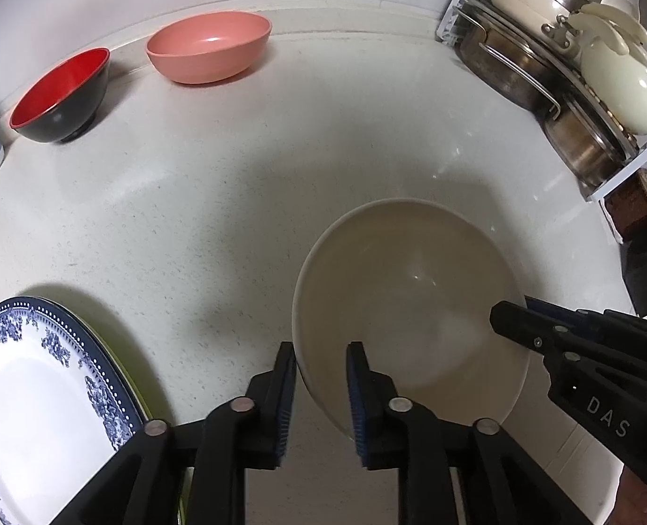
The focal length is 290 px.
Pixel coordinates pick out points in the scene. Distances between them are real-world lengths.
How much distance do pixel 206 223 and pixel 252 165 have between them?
5.6cm

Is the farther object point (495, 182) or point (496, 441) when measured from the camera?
point (495, 182)

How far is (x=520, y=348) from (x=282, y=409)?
0.126 meters

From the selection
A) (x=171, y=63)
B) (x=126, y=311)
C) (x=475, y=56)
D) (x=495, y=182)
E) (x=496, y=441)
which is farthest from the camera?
(x=475, y=56)

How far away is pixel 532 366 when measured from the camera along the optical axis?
0.580 feet

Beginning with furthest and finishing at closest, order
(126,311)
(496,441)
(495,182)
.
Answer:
(495,182) > (126,311) > (496,441)

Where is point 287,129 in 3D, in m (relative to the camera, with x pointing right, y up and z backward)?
(-0.029, 0.110, -0.220)

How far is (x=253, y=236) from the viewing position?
179 mm

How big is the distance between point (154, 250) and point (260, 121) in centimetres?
13.6

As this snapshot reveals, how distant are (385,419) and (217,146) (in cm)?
21.3

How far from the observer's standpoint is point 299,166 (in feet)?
0.676

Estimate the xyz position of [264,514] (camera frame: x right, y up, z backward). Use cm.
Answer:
(-3.4, -14.3, -11.5)

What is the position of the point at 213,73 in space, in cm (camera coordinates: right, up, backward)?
(-9.8, 17.2, -20.6)

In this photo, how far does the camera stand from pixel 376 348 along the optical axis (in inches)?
6.21

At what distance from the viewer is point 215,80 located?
0.220 meters

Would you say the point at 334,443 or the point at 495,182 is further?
the point at 495,182

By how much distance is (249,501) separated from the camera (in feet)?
0.385

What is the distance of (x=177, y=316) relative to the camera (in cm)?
15.2

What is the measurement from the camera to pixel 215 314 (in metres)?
0.157

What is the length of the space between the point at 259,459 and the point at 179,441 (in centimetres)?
2.3

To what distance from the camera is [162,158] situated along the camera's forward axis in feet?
0.629

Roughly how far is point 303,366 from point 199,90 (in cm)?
26.9

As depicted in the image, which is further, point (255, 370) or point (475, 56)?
point (475, 56)
